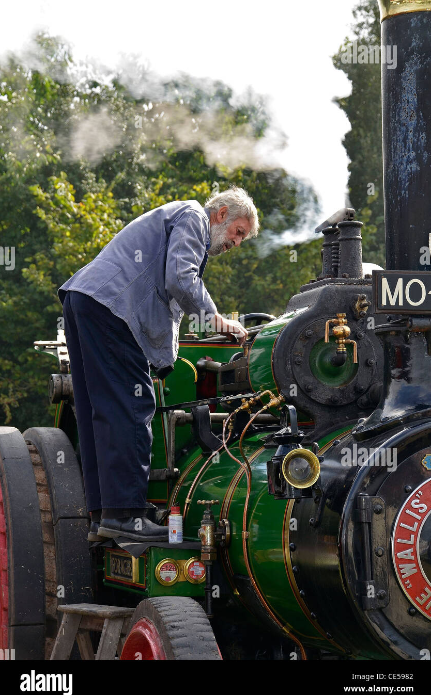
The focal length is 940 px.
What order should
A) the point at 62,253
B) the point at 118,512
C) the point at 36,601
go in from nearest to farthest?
the point at 118,512 < the point at 36,601 < the point at 62,253

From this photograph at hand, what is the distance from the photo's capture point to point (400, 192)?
10.3ft

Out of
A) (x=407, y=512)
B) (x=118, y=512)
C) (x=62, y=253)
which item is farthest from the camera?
(x=62, y=253)

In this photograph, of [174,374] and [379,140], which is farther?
[379,140]

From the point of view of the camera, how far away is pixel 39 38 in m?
15.1

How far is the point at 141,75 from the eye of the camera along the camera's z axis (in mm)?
14636

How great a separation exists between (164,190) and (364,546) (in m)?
12.9

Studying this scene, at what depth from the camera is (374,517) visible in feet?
9.37

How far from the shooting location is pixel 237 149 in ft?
42.9

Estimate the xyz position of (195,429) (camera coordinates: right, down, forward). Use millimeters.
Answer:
(-92, 368, 4223)

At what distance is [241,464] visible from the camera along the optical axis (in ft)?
12.6

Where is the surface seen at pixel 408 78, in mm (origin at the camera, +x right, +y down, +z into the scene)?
(644, -903, 3152)

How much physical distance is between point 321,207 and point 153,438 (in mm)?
7753

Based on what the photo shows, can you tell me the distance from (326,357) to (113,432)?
34.5 inches

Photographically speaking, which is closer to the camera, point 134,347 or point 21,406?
point 134,347

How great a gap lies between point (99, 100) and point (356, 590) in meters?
14.1

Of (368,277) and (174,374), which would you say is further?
(174,374)

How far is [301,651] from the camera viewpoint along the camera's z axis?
141 inches

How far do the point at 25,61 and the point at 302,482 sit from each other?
1391 centimetres

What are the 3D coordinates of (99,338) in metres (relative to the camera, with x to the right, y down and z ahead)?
(-0.46, -0.04, 3.76)

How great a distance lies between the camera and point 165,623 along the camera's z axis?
319cm

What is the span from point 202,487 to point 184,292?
38.6 inches

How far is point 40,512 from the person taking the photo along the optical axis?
4618mm
